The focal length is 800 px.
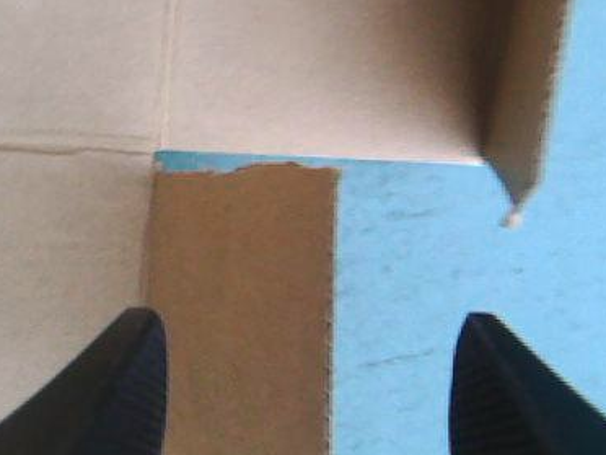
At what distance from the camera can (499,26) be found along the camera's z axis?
9.58 inches

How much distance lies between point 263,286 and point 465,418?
58 mm

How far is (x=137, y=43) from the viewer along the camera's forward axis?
20.9 centimetres

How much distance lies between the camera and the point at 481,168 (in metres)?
0.256

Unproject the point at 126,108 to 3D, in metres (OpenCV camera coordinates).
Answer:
(-0.047, -0.032, 0.213)

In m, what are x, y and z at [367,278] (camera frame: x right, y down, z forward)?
(0.020, 0.016, 0.252)

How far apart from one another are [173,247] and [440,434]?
0.122 meters

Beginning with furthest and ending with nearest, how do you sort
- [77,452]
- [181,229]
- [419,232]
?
[419,232], [181,229], [77,452]

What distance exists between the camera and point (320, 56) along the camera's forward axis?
0.744 feet

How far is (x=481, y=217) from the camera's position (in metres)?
0.260

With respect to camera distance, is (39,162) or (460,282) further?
(460,282)

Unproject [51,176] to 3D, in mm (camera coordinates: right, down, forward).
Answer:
(-66, -13, 211)

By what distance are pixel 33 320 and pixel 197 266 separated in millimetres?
57

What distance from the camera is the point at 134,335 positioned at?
0.108 metres

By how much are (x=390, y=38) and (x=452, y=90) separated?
0.088 ft

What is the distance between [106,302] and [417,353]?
0.102m

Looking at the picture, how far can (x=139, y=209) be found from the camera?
221 millimetres

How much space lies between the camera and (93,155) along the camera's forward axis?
21.3cm

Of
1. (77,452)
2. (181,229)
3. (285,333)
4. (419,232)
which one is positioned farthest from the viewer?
(419,232)

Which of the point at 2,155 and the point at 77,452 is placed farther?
the point at 2,155

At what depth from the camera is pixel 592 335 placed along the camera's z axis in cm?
28.8

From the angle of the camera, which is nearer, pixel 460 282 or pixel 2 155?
pixel 2 155

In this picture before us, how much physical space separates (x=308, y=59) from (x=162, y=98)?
4.3cm
